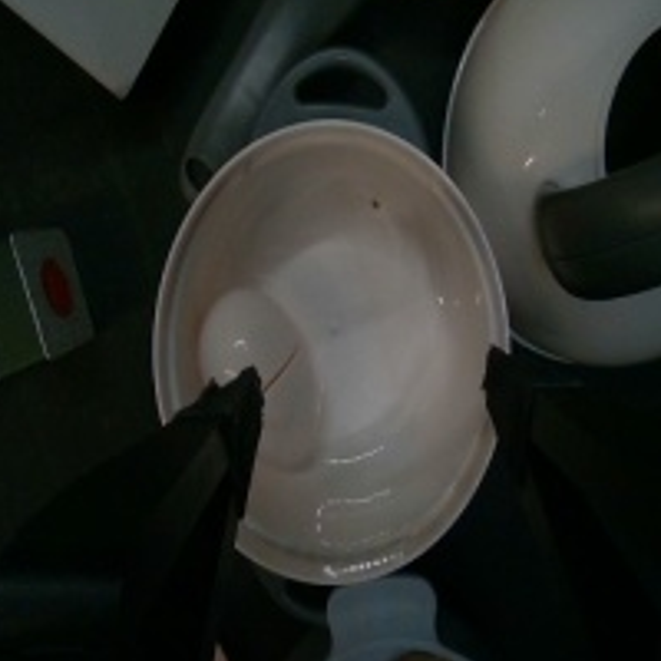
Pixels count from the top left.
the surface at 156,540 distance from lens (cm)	8.2
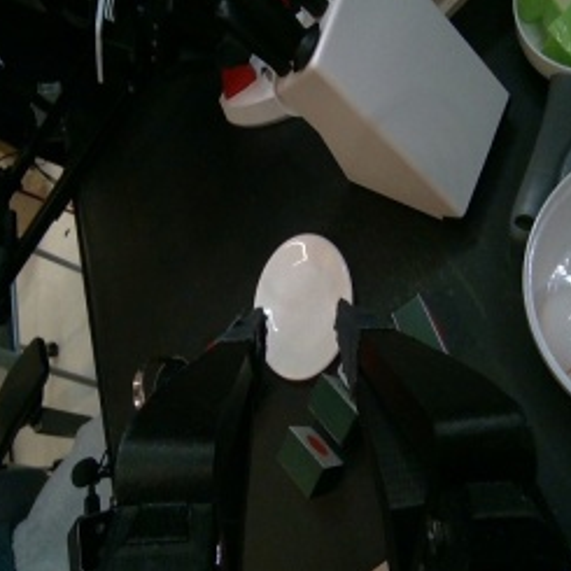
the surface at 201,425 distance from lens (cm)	7.5
